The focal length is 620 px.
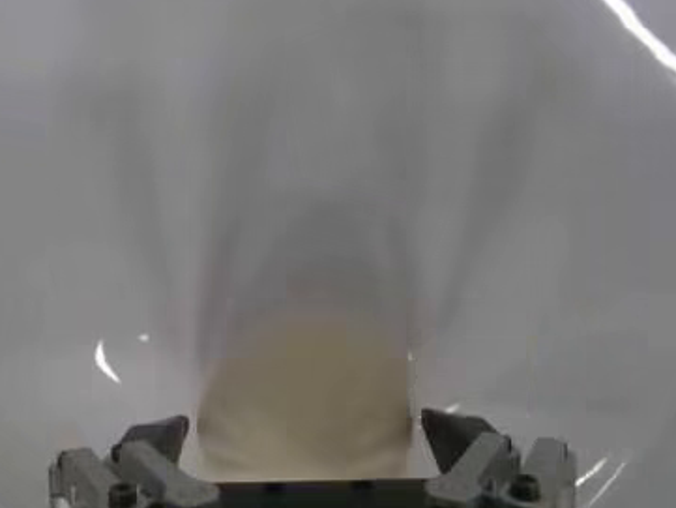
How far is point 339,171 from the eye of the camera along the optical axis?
244 millimetres

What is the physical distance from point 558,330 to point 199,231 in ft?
0.497

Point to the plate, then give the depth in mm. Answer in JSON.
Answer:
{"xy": [64, 182], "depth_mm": 227}

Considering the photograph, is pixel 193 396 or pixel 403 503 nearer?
pixel 403 503

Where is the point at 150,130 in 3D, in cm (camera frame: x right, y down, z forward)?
(-7.1, -4.7, 23.2)

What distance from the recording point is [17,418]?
220 mm

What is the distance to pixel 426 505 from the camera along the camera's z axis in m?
0.155

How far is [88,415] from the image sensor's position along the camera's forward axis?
0.763 feet

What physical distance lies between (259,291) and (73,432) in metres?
0.091

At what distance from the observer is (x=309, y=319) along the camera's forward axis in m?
0.245

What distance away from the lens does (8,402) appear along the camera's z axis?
220 mm

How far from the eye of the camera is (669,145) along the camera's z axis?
0.249 metres

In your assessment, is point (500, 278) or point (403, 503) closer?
point (403, 503)

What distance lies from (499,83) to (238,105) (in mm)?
101

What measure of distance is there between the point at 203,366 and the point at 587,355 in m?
0.158

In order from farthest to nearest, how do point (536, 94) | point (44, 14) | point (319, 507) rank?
point (536, 94) > point (44, 14) > point (319, 507)

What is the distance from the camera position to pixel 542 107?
25.0cm

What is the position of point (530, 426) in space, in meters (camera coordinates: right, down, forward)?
(0.080, 0.072, 0.261)
